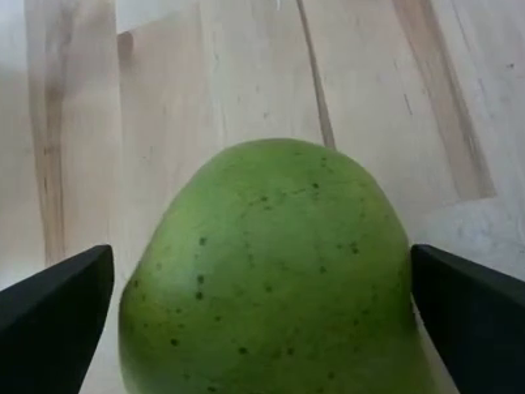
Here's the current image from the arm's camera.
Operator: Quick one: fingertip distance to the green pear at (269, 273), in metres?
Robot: Something like 0.025 m.
